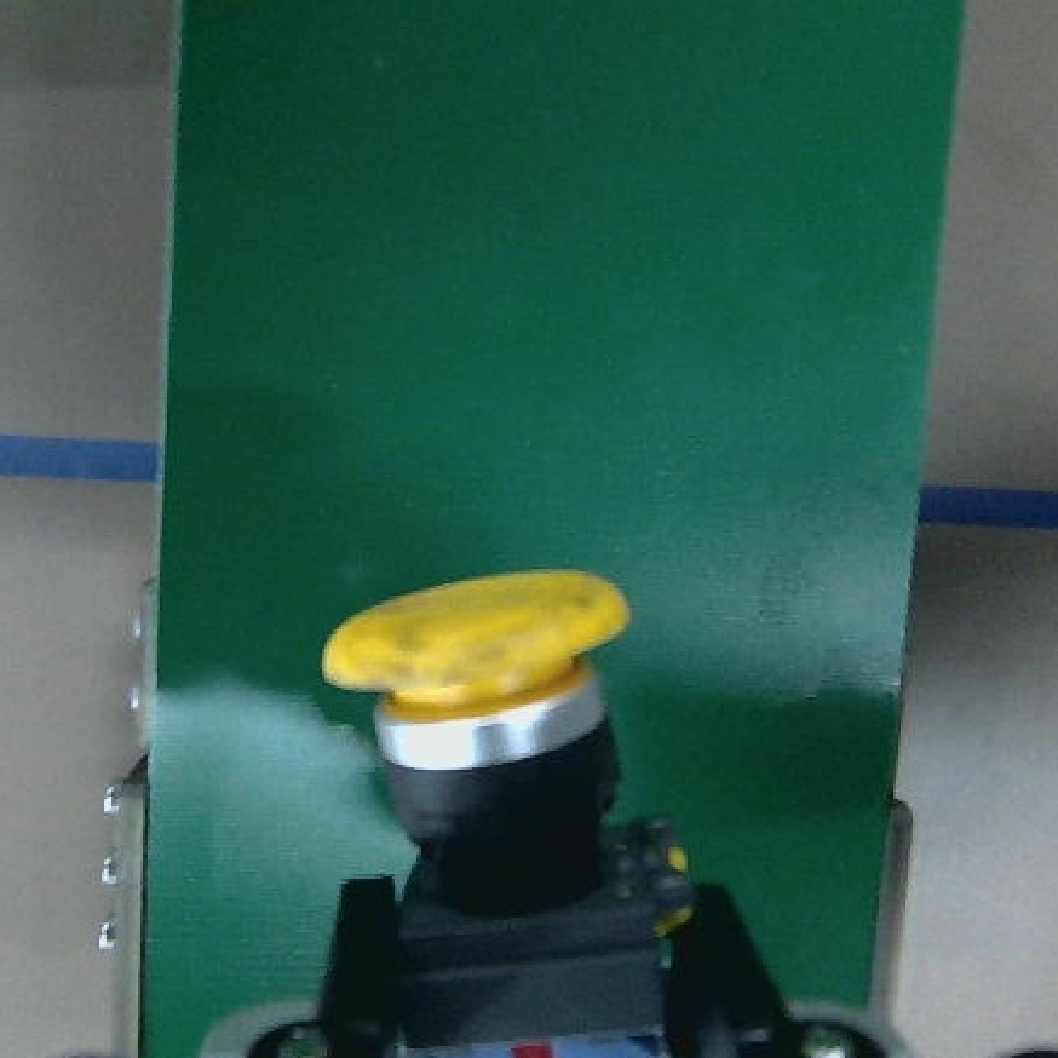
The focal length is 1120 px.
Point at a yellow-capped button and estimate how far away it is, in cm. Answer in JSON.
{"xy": [456, 647], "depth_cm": 14.4}
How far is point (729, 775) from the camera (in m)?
0.226
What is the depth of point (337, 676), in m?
0.156
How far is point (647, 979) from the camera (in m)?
0.139
